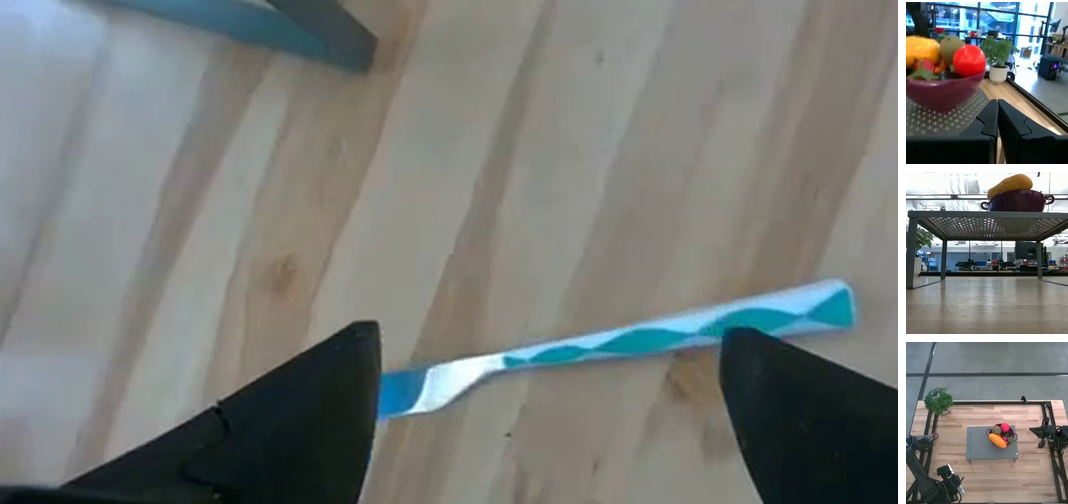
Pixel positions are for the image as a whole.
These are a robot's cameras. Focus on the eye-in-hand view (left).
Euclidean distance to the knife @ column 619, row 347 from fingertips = 0.13 m
